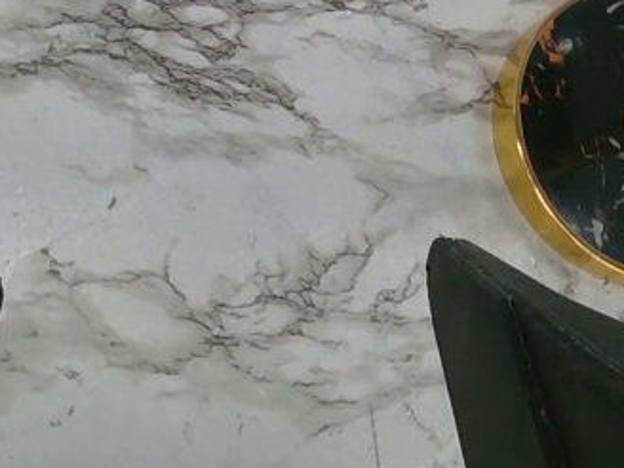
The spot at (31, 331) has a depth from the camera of 31 cm.
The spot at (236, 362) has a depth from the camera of 33 cm.
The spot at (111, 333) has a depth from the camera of 32 cm.
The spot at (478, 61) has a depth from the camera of 38 cm.
